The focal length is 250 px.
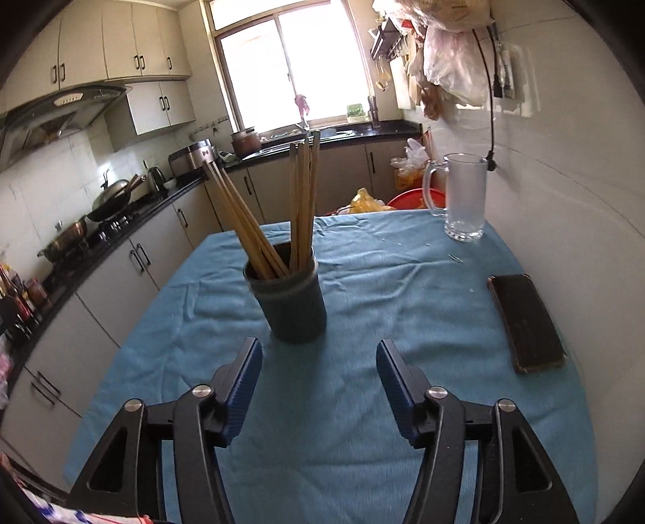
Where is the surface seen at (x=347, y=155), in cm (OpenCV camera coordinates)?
(16.8, -70.7, 129.5)

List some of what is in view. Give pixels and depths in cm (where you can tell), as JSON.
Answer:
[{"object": "dark flat case", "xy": [526, 323], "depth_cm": 22.5}, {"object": "red basin", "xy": [415, 200], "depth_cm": 87.3}, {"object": "blue tablecloth", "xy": [363, 282], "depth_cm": 36.6}, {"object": "dark round holder", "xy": [293, 300], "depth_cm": 25.9}, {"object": "clear glass mug", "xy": [464, 198]}]

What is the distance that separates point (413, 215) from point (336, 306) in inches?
12.05

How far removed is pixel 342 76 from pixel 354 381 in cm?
206.5

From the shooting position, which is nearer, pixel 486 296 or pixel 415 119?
pixel 486 296

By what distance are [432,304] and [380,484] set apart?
22.9 centimetres

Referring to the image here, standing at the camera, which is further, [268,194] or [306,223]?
[268,194]

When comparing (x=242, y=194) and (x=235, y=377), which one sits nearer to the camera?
(x=235, y=377)

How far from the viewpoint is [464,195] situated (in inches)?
14.18

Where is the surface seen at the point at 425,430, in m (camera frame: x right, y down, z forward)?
(0.033, 0.047, 0.061)

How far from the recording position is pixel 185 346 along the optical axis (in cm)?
33.0

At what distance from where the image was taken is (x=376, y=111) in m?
1.457

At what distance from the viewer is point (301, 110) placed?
1482 mm

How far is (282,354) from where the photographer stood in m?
0.293

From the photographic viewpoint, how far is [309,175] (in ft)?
0.834

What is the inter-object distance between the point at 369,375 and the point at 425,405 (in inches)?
7.42

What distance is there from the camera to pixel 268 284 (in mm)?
243

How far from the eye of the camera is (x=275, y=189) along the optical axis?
1.488 m
